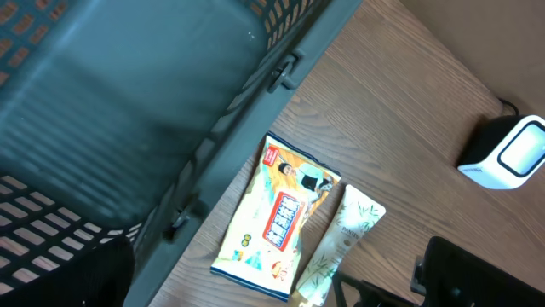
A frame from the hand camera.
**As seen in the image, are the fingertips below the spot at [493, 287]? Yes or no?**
No.

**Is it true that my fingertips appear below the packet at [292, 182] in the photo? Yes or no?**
Yes.

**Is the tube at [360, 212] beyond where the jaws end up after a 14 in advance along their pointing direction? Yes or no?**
No.

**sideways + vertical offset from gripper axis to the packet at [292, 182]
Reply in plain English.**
Move 1.1 in to the right and 5.6 in down.

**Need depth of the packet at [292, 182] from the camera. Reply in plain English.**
Maybe 15.8 in.

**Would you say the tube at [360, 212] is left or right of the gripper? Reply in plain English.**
Right for the tube at [360, 212].

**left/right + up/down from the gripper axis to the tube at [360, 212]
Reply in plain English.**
Aligning the claw with the tube at [360, 212] in gripper coordinates takes 5.4 in to the right and 8.0 in down.

